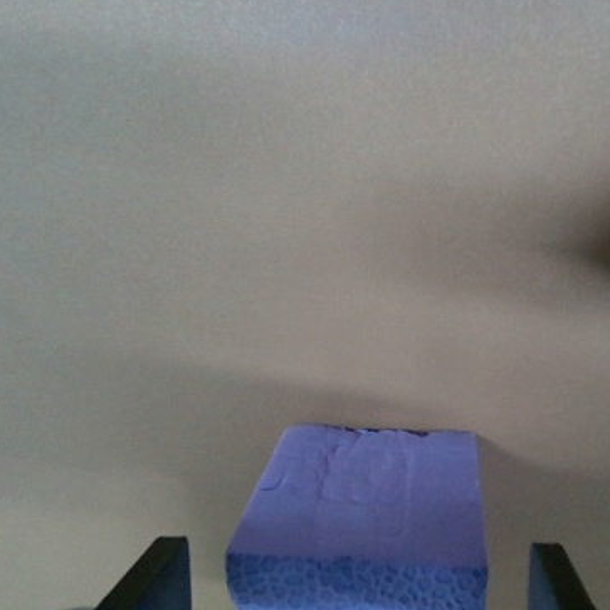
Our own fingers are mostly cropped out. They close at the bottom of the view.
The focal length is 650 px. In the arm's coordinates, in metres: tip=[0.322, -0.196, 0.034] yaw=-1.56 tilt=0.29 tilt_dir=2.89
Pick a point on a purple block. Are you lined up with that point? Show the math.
Purple block: at (358, 504)
Spot straight below the gripper: (359, 581)
Error right in the picture ≈ -0.001 m
Error up in the picture ≈ 0.018 m
Picture right, in the arm's axes = (cos(yaw), sin(yaw)) = (cos(-1.56), sin(-1.56)) = (0.011, -1.000)
Picture up, in the arm's axes = (-sin(yaw), cos(yaw)) = (1.000, 0.011)
Move = error right × picture right + error up × picture up = -0.001 × (0.011, -1.000) + 0.018 × (1.000, 0.011) = (0.018, 0.001) m
Goal = tip + move = (0.322, -0.196) + (0.018, 0.001) = (0.340, -0.195) m
Length of the move = √(0.018² + 0.001²) = 0.018 m
Lined up (within 0.02 m)? 0.018 < 0.02, so yes
